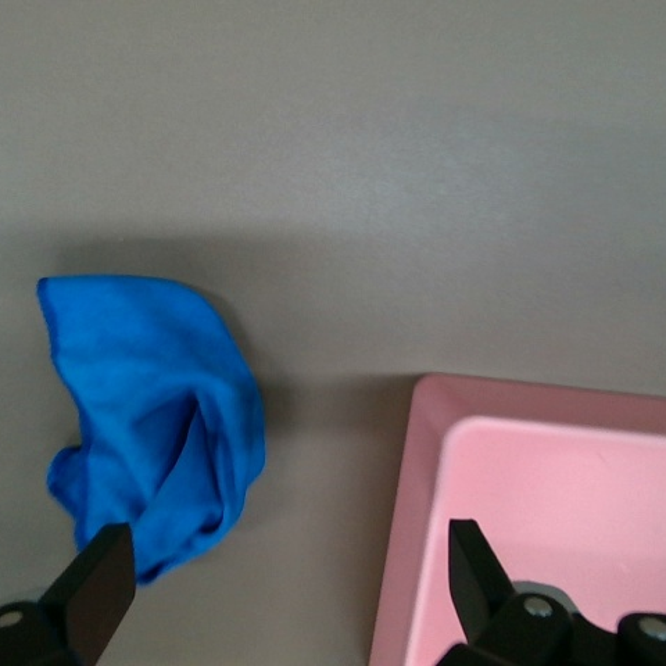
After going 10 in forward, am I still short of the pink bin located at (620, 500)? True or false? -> false
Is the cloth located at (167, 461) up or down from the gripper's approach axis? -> You'd move down.
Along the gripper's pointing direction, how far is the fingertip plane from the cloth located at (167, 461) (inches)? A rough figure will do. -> 5 in forward.
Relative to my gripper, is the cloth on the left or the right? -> Left, that's it.
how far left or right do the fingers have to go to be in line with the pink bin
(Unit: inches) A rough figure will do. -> Looks like 8 in right.
